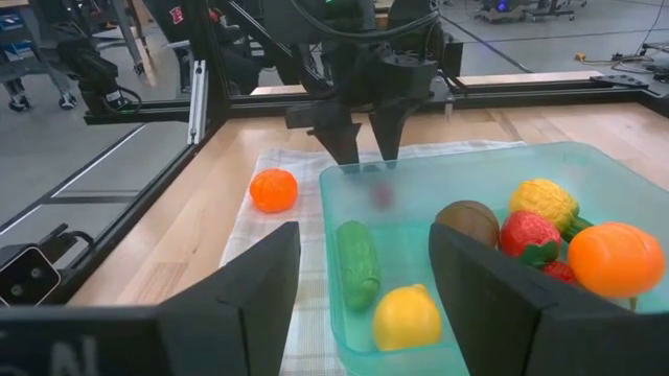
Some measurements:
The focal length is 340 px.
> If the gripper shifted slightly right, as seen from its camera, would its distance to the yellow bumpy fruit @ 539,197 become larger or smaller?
smaller
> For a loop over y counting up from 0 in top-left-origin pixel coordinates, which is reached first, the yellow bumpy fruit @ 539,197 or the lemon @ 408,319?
the yellow bumpy fruit
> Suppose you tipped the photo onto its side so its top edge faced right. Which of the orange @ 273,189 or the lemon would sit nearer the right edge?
the orange
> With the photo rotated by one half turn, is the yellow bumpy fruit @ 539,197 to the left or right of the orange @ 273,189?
left
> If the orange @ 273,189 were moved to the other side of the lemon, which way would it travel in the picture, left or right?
right
